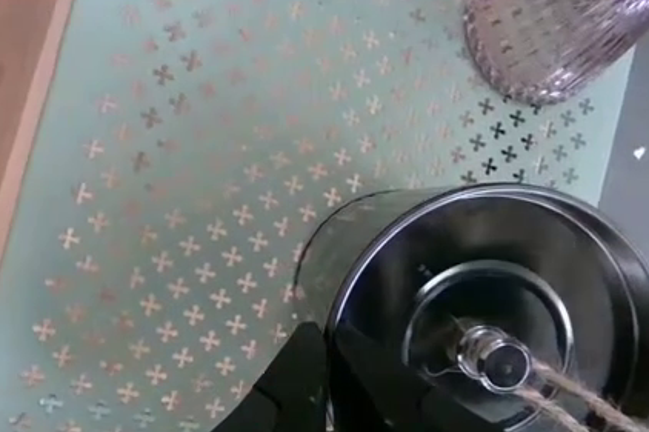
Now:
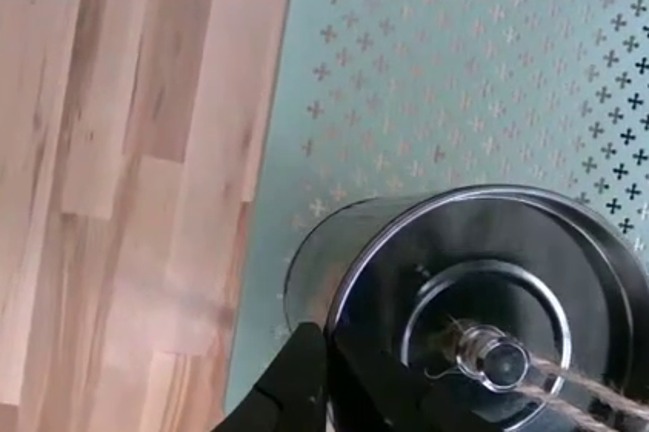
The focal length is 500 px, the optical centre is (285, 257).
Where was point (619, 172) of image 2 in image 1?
hidden
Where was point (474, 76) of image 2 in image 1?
[279, 174]
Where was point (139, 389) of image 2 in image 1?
out of view
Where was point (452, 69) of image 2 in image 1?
[254, 164]
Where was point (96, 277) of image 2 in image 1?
out of view
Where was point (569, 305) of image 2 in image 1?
moved
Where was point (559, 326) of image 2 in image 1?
moved
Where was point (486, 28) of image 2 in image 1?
[297, 122]
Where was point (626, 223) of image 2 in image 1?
hidden
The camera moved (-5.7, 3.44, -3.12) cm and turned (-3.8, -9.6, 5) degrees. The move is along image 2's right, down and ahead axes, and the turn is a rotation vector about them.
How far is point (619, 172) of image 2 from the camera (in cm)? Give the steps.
In image 1: hidden, so can't triangulate
Depth ≈ 22.9 cm
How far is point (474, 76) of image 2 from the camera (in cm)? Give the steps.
In image 1: (279, 174)
Lens distortion: small
Without the rotation = (279, 174) rotated by (3.8, 9.6, -5) degrees = (355, 135)
Parallax in x = 355 - 474 = -119 px
Pixels from centre = 355 - 285 = 70 px
Depth = (focal length * move right - pixels from centre * move ahead) / parallax = (500 * (-5.7) - 70 * (-3.12)) / (-119) = (-2850 - (-218.4)) / (-119) = -2631.6 / (-119) = 22.1 cm
